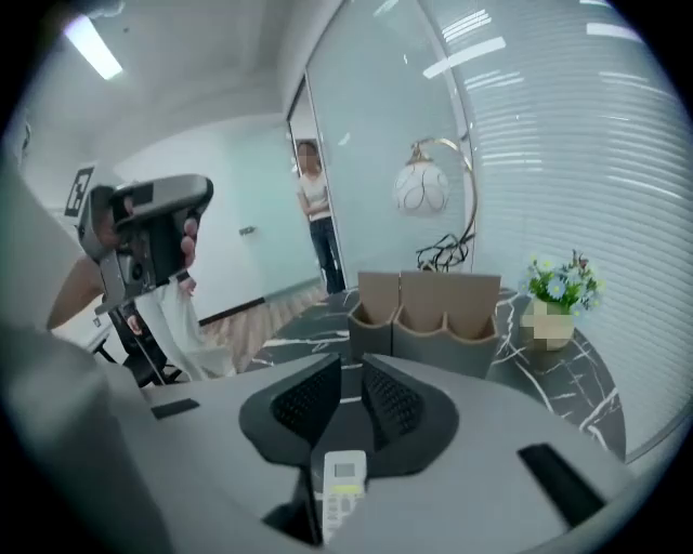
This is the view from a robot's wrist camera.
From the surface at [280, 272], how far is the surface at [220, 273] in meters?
0.826 meters
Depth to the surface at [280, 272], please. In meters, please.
2.216 meters
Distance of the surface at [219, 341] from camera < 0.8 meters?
no
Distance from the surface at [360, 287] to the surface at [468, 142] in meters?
0.546 meters
